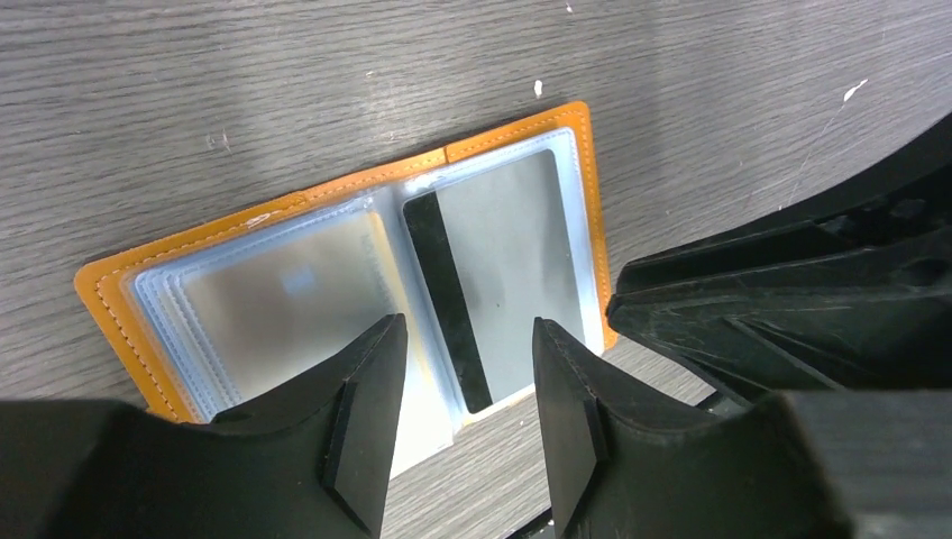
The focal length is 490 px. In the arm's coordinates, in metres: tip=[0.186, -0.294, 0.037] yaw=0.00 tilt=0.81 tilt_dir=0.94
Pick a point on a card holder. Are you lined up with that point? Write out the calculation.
Card holder: at (450, 238)
Going straight down, the gripper lands at: (432, 311)
Gap right in the image: about 0.006 m
Gap up in the image: about 0.025 m
Image right, in the arm's axes = (cos(yaw), sin(yaw)) = (cos(0.00), sin(0.00)) = (1.000, 0.000)
Image up, in the arm's axes = (-sin(yaw), cos(yaw)) = (0.000, 1.000)
Move = gap right * image right + gap up * image up = 0.006 * (1.000, 0.000) + 0.025 * (0.000, 1.000) = (0.006, 0.025) m
Target = tip + move = (0.186, -0.294) + (0.006, 0.025) = (0.192, -0.269) m
Length of the move = sqrt(0.006^2 + 0.025^2) = 0.026 m
Lined up (within 0.02 m)? 0.026 >= 0.02, so no
